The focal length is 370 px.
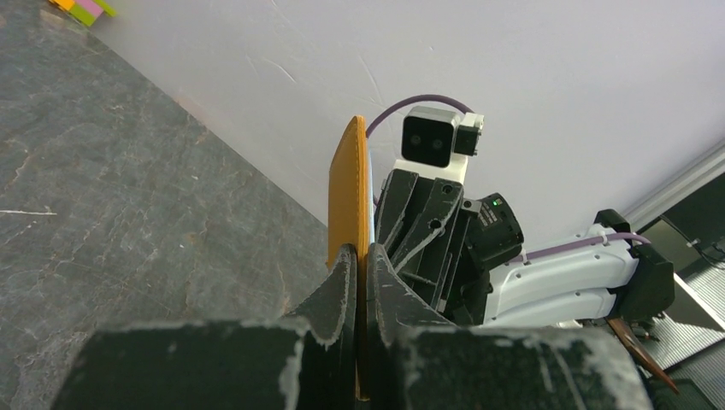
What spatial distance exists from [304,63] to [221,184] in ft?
0.845

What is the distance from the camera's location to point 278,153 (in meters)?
0.717

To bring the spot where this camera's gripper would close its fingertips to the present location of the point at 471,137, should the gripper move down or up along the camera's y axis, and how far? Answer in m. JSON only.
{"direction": "up", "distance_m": 0.073}

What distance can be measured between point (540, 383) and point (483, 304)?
37.6cm

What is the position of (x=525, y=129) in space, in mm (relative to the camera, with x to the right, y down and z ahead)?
(282, -138, 662)

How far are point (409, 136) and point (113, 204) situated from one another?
1.125ft

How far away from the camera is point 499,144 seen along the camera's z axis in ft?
2.218

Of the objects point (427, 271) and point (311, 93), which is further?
point (311, 93)

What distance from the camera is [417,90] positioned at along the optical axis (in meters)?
0.654

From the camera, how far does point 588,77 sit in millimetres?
620

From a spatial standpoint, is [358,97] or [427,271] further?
[358,97]

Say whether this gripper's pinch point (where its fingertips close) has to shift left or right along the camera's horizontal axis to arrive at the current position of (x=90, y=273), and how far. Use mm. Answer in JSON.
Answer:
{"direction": "left", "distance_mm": 257}

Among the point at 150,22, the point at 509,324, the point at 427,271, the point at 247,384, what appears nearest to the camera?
the point at 247,384

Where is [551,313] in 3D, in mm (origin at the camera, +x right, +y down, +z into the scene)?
(213, 125, 428)

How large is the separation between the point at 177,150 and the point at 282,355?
60.3 centimetres

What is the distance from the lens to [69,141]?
0.431m

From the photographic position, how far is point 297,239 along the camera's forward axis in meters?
0.621

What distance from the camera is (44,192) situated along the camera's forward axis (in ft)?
1.199

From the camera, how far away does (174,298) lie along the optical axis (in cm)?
38.4

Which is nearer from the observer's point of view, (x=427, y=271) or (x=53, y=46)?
(x=427, y=271)

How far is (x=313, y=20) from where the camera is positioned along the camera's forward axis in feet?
2.047

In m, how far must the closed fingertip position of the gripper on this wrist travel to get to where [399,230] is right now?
0.114

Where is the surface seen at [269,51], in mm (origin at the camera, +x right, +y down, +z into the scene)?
(-174, -272, 649)

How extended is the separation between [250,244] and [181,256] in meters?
0.112

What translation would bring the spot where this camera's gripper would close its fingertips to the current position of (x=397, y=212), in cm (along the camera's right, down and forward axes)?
(2.3, -1.4, 11.5)

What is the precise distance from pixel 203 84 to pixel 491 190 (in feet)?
1.890

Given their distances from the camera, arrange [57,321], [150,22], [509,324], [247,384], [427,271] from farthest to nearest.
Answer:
[150,22] → [509,324] → [57,321] → [427,271] → [247,384]
